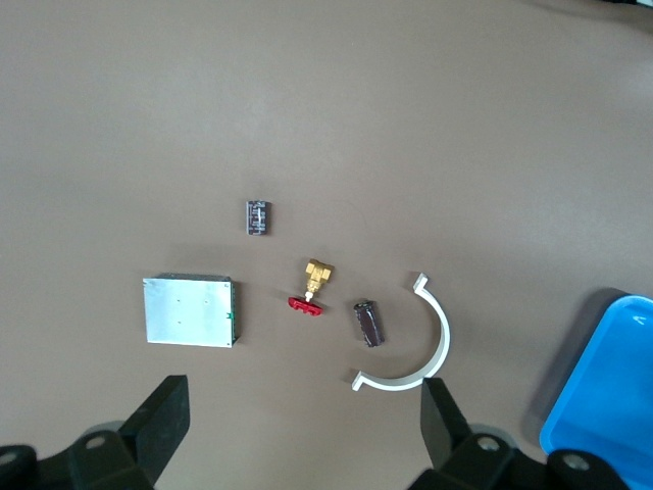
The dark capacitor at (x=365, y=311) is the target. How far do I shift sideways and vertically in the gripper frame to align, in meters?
right: 0.061, down: 0.061

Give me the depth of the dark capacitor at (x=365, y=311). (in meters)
0.563

